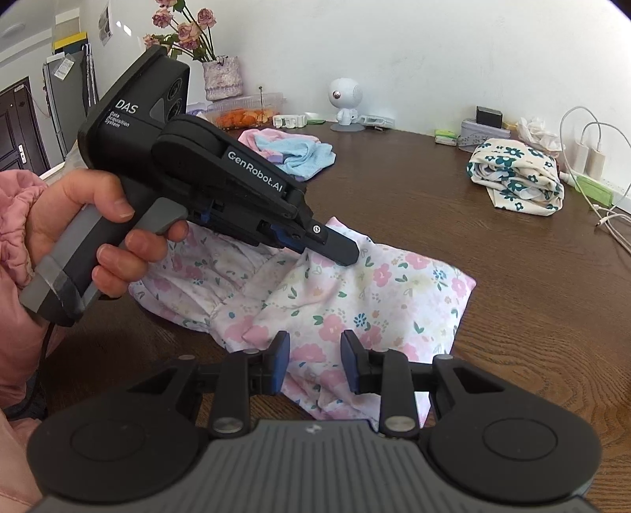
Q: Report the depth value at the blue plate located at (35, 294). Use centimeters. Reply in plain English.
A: I can't spot any blue plate.
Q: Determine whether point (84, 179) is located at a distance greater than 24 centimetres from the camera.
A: no
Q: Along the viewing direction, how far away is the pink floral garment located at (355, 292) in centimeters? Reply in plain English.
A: Around 18 centimetres.
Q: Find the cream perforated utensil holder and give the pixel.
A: I can't tell, because I don't see any cream perforated utensil holder.
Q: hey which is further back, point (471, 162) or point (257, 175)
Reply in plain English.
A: Point (471, 162) lies farther out.
